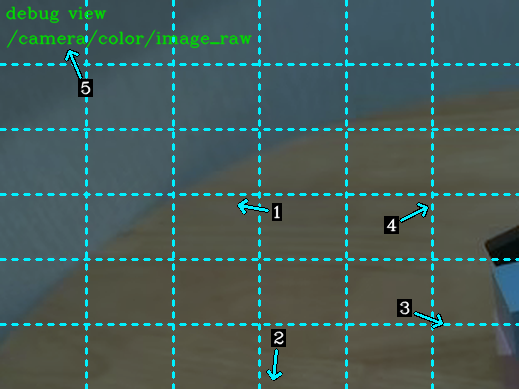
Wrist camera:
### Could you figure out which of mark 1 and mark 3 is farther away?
Mark 1

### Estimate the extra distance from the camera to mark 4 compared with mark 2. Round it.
0.09 m

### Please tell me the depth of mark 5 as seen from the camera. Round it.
0.50 m

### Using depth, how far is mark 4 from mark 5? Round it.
0.29 m

